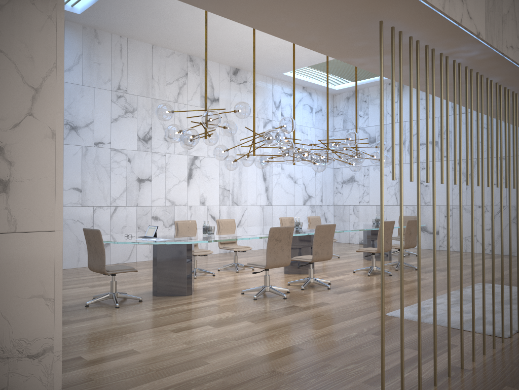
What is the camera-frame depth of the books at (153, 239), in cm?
599.4
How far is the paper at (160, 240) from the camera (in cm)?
592.0
